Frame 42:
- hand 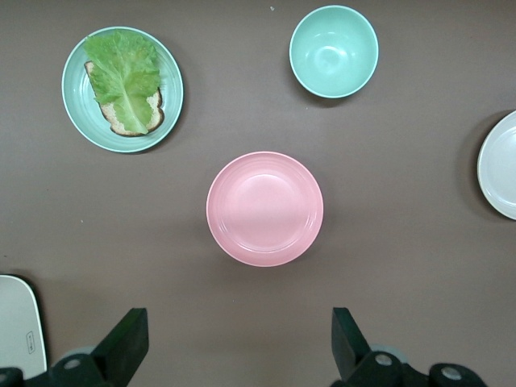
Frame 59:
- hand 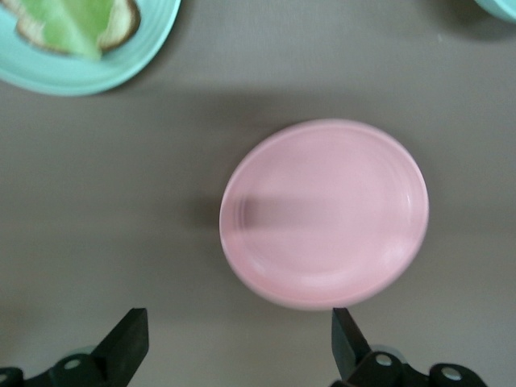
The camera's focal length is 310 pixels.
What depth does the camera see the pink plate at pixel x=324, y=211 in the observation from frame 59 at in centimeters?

It's 31.6 cm away.

